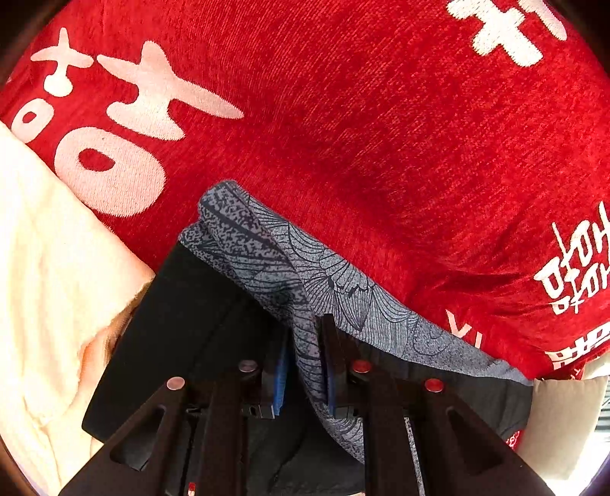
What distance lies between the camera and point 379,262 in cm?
22.1

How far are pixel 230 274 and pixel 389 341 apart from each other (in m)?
0.143

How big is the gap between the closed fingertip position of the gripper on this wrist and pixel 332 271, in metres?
0.048

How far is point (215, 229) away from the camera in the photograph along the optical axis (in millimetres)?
116

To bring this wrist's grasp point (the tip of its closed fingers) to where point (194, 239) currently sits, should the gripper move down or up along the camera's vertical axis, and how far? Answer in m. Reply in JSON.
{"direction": "up", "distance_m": 0.047}

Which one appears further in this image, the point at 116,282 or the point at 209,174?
the point at 209,174

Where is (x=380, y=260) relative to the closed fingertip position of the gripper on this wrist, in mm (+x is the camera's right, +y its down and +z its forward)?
(73, -35, 91)

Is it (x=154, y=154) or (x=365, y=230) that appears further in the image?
(x=365, y=230)

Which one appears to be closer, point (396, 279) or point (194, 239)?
point (194, 239)

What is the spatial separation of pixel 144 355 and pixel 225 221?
0.290 feet

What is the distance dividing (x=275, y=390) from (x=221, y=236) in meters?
0.080

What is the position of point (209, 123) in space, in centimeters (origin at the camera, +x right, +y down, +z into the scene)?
(-8.7, -12.2, 17.0)

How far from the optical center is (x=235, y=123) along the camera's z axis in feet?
0.585

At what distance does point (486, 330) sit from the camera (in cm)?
28.7

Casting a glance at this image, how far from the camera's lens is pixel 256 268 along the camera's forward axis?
0.383 ft

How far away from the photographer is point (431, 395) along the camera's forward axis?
5.8cm

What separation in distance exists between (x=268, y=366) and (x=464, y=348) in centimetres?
27.7

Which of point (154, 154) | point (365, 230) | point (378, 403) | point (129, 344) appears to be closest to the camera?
point (378, 403)

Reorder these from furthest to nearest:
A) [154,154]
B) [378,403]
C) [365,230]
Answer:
[365,230] → [154,154] → [378,403]

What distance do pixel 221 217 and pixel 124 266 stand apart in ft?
0.240

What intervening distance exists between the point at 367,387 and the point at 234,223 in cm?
9.5

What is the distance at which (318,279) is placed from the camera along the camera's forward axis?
0.512 ft

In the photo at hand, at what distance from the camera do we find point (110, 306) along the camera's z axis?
4.07 inches

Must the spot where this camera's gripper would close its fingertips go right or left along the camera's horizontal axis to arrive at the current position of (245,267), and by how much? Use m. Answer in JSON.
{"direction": "left", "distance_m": 0.031}

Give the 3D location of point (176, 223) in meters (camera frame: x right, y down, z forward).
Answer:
(-0.093, -0.027, 0.149)

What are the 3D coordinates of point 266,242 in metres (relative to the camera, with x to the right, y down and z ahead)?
(-0.020, -0.008, 0.114)

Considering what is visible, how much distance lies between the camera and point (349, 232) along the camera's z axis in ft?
0.689
